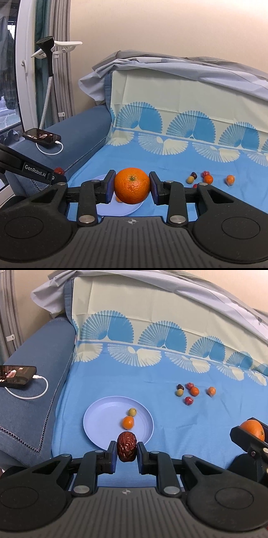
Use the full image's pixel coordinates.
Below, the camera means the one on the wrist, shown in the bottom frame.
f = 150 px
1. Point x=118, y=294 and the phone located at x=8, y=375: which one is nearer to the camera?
The phone located at x=8, y=375.
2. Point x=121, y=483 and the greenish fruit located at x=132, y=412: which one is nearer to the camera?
Point x=121, y=483.
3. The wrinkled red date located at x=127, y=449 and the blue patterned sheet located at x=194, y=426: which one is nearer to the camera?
The wrinkled red date.
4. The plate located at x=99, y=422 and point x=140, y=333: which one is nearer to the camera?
The plate located at x=99, y=422.
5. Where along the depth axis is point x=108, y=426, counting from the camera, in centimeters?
Maybe 43.6 centimeters.
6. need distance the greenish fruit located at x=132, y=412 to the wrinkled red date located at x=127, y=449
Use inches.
13.0 inches or so.
